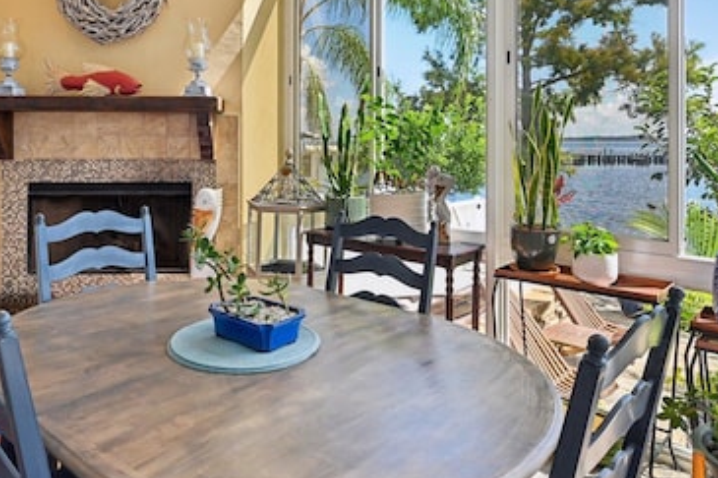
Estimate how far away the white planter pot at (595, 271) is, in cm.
231.8
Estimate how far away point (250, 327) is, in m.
1.38
